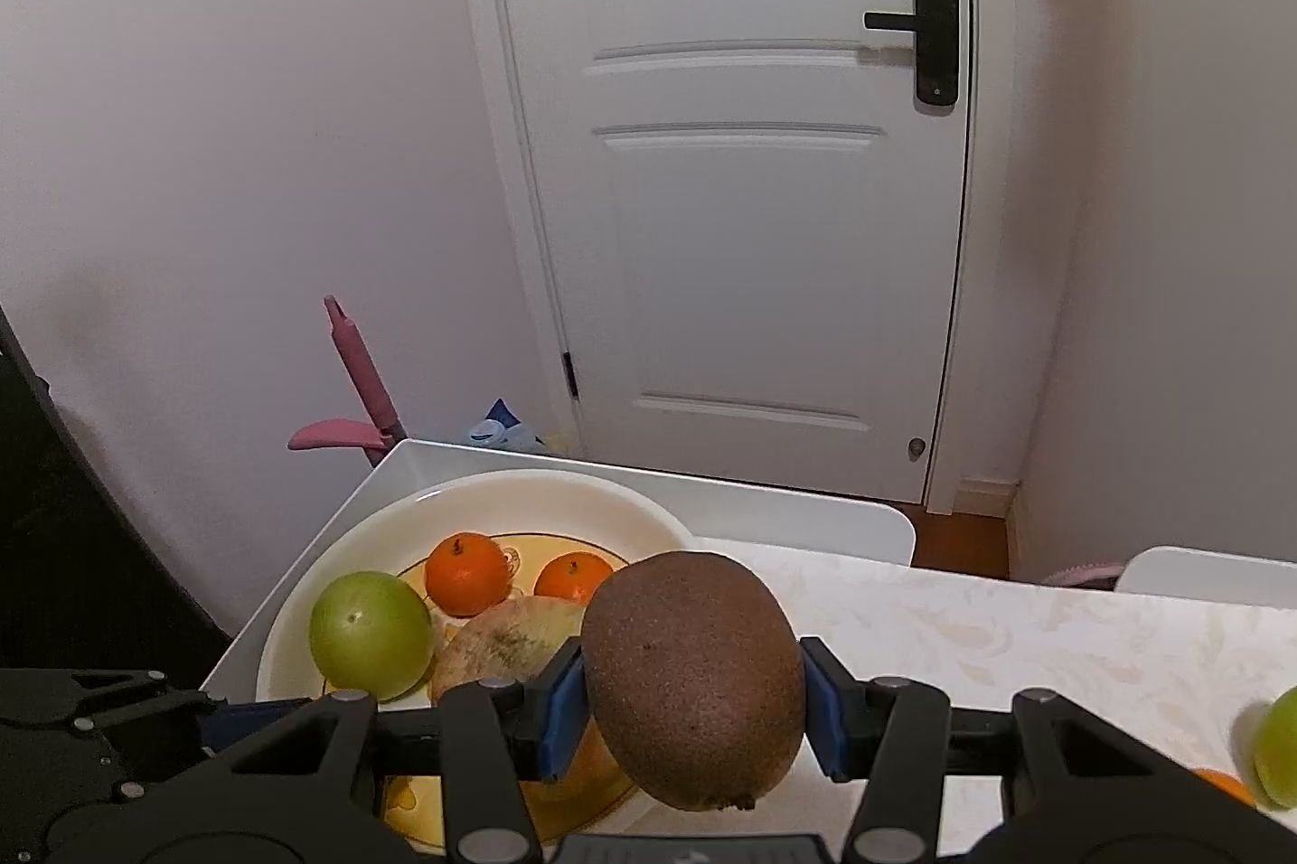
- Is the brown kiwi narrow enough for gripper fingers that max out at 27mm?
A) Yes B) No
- B
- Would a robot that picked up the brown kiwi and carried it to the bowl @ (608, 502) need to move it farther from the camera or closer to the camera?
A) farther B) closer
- A
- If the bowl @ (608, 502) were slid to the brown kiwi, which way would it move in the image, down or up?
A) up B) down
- B
